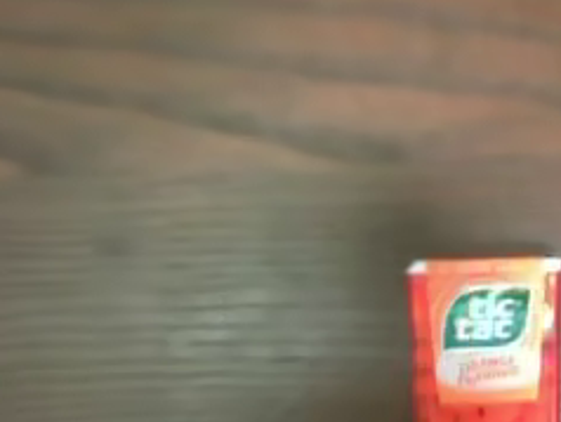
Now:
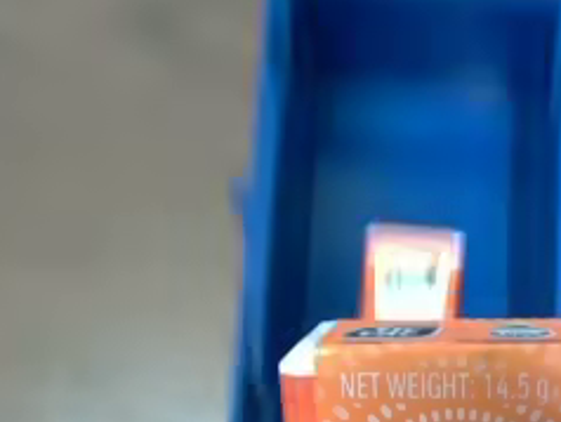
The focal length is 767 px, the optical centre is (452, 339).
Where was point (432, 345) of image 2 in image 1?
moved
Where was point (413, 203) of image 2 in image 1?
out of view
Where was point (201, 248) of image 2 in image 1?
out of view
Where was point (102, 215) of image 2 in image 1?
out of view
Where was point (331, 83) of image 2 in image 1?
out of view
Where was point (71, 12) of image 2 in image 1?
out of view
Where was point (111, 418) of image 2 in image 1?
out of view
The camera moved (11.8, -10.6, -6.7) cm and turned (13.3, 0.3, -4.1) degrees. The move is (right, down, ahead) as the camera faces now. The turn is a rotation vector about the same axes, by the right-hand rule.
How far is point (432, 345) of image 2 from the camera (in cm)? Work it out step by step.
In image 1: it moved, so can't triangulate
Depth by eye ≈ 7.4 cm
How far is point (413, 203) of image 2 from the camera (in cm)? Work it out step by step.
In image 1: out of view, so can't triangulate
Depth by eye ≈ 29.9 cm
